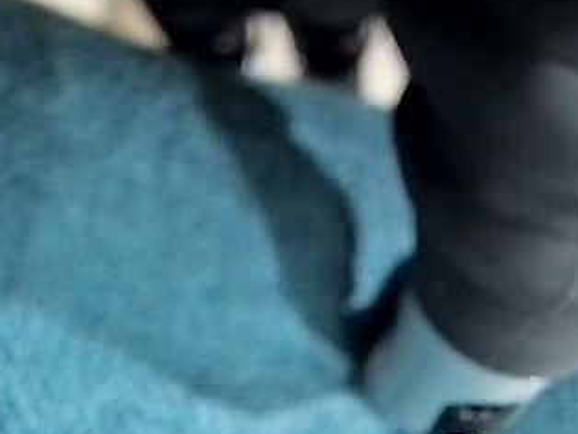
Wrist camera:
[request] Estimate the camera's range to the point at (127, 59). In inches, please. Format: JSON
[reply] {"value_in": 4.1}
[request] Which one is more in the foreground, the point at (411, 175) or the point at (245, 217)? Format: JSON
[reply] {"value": "point at (411, 175)"}
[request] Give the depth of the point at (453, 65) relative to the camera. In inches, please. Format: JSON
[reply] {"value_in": 2.3}
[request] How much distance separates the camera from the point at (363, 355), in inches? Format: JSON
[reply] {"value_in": 3.6}
